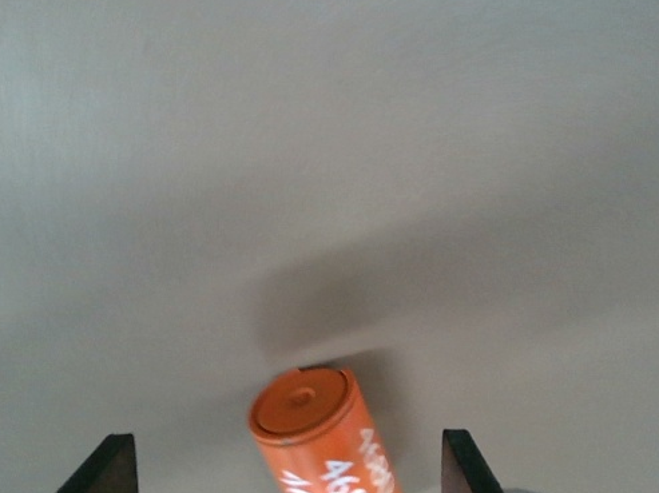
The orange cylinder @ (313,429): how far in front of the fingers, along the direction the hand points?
about 0.025 m
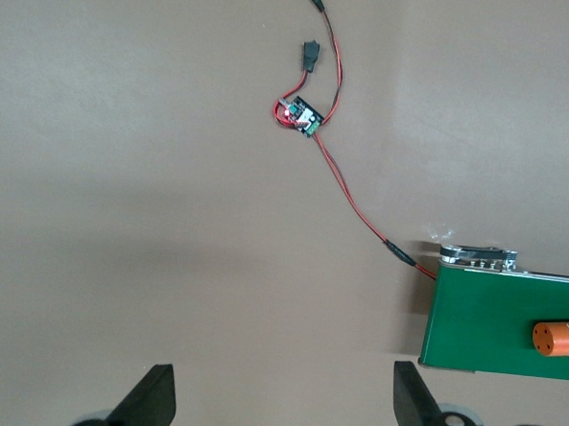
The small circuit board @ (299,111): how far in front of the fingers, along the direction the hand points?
about 0.365 m
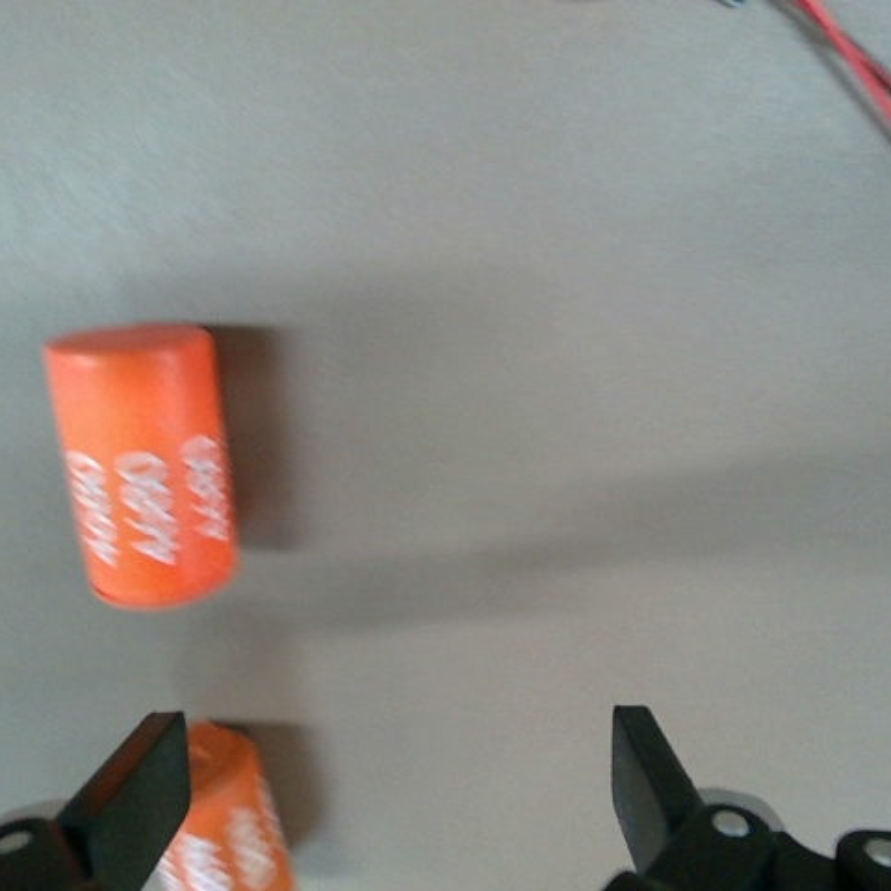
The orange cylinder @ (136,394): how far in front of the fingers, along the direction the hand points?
about 0.045 m
